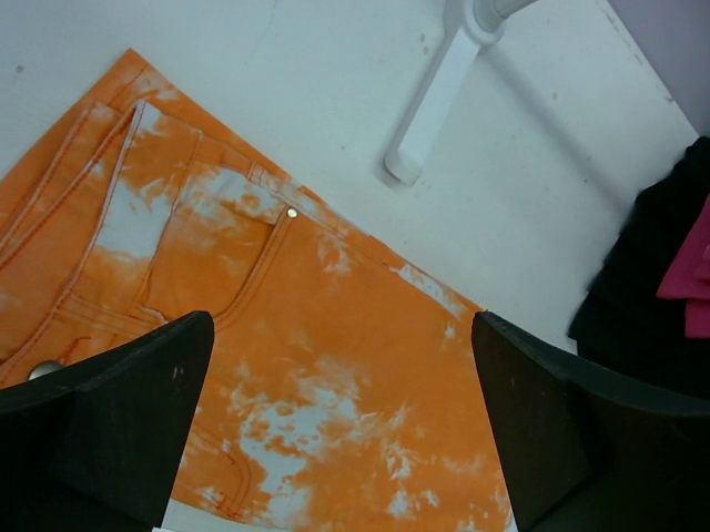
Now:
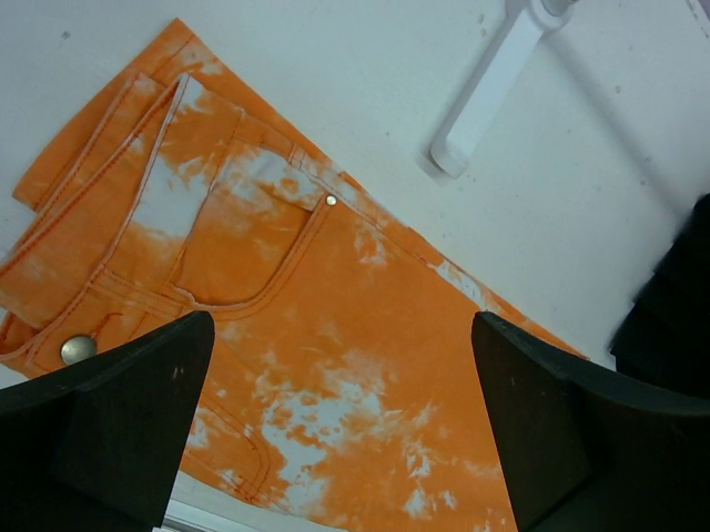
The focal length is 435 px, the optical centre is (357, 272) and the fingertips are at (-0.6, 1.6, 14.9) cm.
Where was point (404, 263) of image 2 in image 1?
[368, 268]
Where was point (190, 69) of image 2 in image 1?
[146, 95]
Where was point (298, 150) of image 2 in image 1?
[257, 167]
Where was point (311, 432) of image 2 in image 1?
[289, 442]
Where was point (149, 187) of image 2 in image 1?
[111, 211]
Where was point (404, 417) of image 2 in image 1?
[380, 419]
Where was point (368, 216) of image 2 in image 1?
[329, 226]
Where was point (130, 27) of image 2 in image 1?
[84, 58]
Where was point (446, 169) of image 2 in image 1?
[401, 177]
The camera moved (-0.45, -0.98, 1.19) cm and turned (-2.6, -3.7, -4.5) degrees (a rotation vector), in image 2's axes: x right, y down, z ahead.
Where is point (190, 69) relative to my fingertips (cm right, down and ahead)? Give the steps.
Same point in image 1: (146, 95)
Lens distortion: small
Without the rotation = (146, 95) rotated by (2.6, 3.7, 4.5) degrees = (191, 62)
Disparity in y = 62 - 69 = -7 px, too small to triangulate
Depth ~ 28.1 cm
Right of the camera ~ -11.0 cm
Down from the camera ~ -13.3 cm
From the fingertips = (right, down, depth) - fingertips = (-11.0, -13.3, 28.1) - (-0.6, 1.6, 14.9) = (-10.4, -14.9, 13.2) cm
Between the fingers? no
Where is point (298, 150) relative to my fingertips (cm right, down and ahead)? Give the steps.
Same point in image 1: (257, 167)
Lens distortion: small
Without the rotation = (257, 167) rotated by (2.6, 3.7, 4.5) degrees = (294, 141)
Disparity in y = 141 - 150 = -9 px, too small to triangulate
Depth ~ 28.1 cm
Right of the camera = (x - centre x) * depth / focal length = (298 - 357) * 28.1 / 435 = -3.8 cm
Down from the camera = (y - centre y) * depth / focal length = (150 - 272) * 28.1 / 435 = -7.9 cm
From the fingertips = (right, down, depth) - fingertips = (-3.8, -7.9, 28.1) - (-0.6, 1.6, 14.9) = (-3.2, -9.5, 13.2) cm
Between the fingers? no
